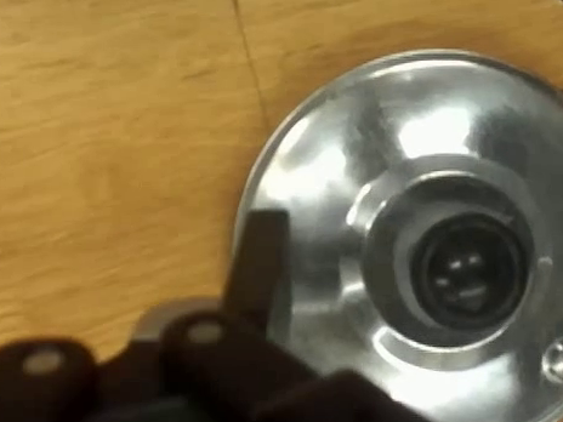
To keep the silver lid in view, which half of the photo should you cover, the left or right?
left
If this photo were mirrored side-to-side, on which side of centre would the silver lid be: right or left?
left
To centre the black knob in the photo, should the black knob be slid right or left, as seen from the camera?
left
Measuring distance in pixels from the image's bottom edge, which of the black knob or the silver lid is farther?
the silver lid
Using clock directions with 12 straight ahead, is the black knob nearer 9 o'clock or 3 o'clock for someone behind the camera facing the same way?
3 o'clock
